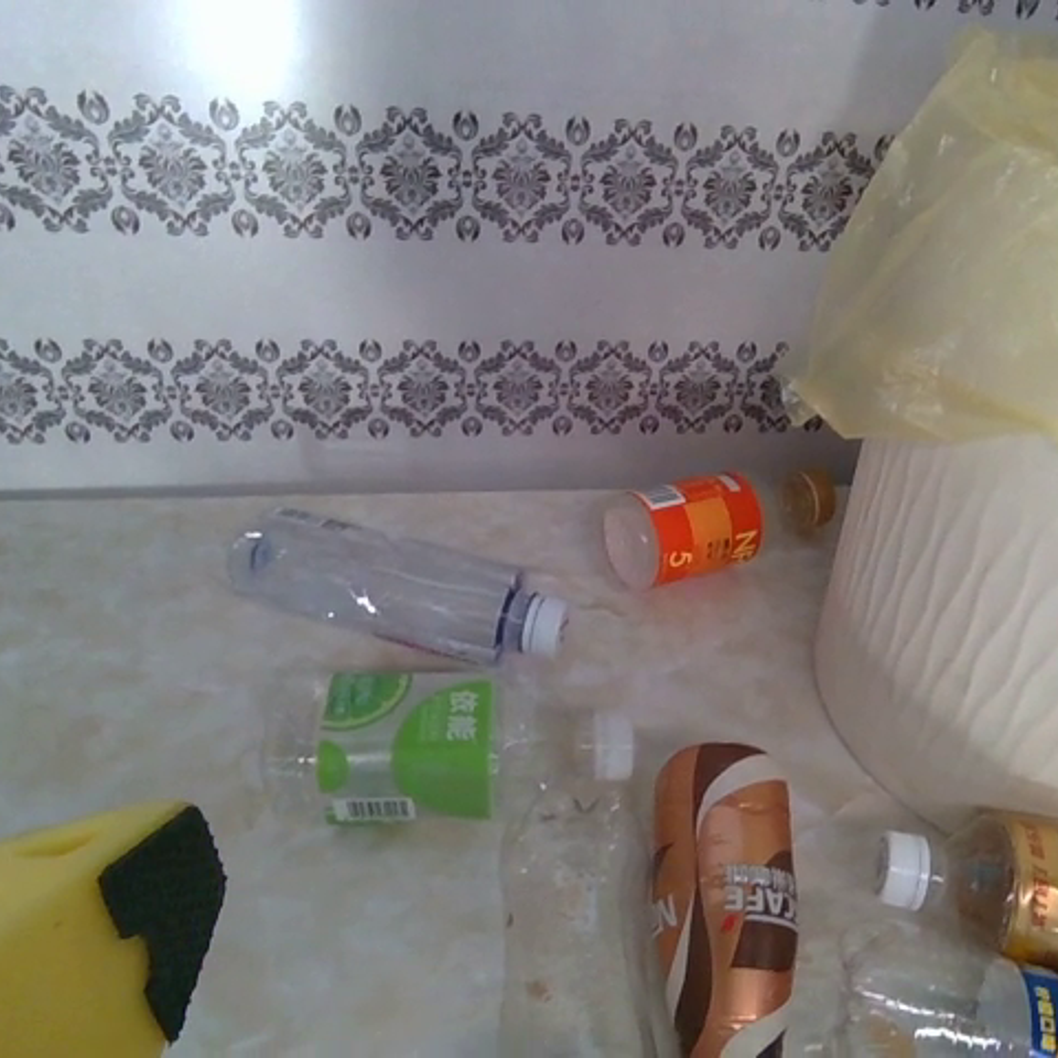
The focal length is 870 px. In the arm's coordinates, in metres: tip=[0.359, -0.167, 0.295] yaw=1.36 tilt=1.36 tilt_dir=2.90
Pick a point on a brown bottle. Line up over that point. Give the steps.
Brown bottle: pixel (999, 876)
Spot straight below the gripper: below the picture
Error right in the picture ≈ 0.176 m
Error up in the picture ≈ 0.135 m
Picture right, in the arm's axes = (cos(yaw), sin(yaw)) = (cos(1.36), sin(1.36)) = (0.209, 0.978)
Picture up, in the arm's axes = (-sin(yaw), cos(yaw)) = (-0.978, 0.209)
Move = error right × picture right + error up × picture up = 0.176 × (0.209, 0.978) + 0.135 × (-0.978, 0.209) = (-0.095, 0.200) m
Goal = tip + move = (0.359, -0.167) + (-0.095, 0.200) = (0.264, 0.033) m
Length of the move = √((-0.095)² + 0.200²) = 0.221 m
Already lined up (within 0.02 m)? 0.221 ≥ 0.02, so no
